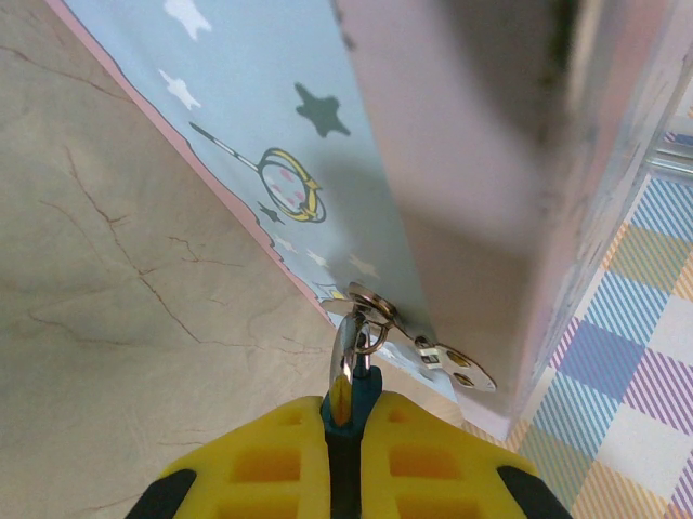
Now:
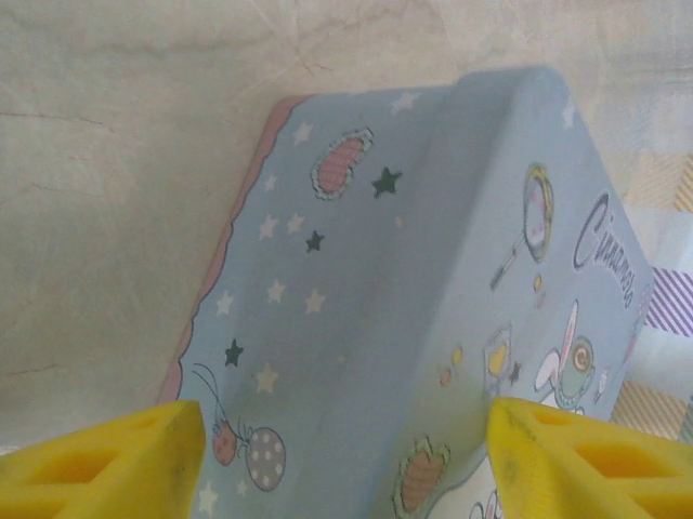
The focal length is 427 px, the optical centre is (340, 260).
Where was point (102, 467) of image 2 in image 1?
on the gripper
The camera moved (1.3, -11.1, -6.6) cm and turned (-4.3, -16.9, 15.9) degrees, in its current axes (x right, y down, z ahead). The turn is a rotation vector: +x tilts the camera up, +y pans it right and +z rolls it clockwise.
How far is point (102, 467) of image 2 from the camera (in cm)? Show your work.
Match in image 1: it moves with the camera, so can't triangulate
Estimated depth ≈ 7.0 cm
